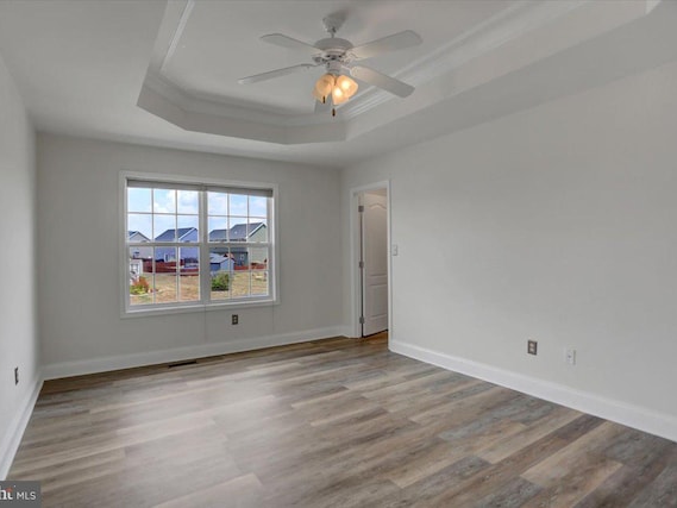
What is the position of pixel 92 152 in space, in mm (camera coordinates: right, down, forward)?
(-2496, -1024, 4106)

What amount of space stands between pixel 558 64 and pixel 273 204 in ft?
11.5

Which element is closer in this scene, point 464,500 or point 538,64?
point 464,500

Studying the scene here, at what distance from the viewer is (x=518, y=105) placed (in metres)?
3.26

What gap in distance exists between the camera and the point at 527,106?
3.29 m

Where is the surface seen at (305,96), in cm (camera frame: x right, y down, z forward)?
(-32, -150, 386)

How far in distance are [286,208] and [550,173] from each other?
123 inches

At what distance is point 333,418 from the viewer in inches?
116

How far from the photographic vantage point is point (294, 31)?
268cm

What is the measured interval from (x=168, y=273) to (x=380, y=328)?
2941mm

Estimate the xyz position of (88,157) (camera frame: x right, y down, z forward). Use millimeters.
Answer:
(-2520, -972, 4086)

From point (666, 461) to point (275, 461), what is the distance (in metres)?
2.24

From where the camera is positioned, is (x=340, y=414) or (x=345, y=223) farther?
(x=345, y=223)

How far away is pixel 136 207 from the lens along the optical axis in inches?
173

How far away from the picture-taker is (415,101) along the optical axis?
341 cm

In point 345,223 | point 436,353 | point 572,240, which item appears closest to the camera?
point 572,240

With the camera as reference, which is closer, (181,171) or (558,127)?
(558,127)

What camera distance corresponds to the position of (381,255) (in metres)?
5.75

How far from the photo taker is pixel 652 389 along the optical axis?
2.66 metres

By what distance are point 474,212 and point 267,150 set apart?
239 centimetres

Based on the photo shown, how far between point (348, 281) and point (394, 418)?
9.27 feet

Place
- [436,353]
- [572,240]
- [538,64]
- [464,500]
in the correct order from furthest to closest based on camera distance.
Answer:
[436,353]
[572,240]
[538,64]
[464,500]

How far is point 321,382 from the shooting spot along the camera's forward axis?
12.3 ft
